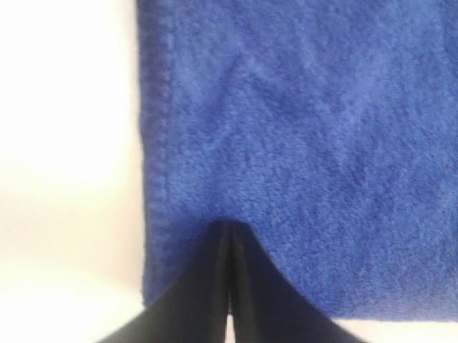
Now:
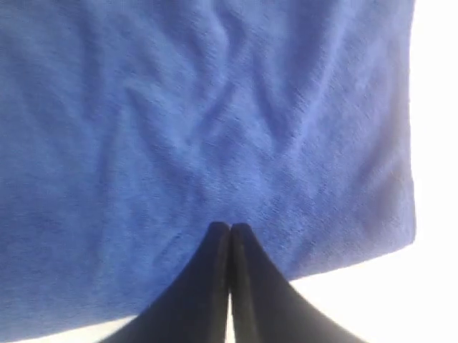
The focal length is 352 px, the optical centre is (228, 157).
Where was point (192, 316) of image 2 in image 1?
on the gripper
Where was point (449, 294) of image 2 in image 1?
out of view
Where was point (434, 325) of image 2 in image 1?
out of view
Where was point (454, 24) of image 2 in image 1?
out of view
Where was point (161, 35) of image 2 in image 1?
out of view
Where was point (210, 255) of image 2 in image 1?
on the gripper
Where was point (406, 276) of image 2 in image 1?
out of view
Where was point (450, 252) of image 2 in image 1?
out of view
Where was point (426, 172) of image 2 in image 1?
out of view
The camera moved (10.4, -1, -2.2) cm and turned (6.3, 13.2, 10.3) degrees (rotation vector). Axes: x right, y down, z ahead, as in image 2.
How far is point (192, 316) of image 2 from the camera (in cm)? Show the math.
Same point in image 1: it moves with the camera, so can't triangulate
Estimated depth ≈ 6.6 cm
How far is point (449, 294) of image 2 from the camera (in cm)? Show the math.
Same point in image 1: out of view, so can't triangulate
Estimated depth ≈ 26.1 cm
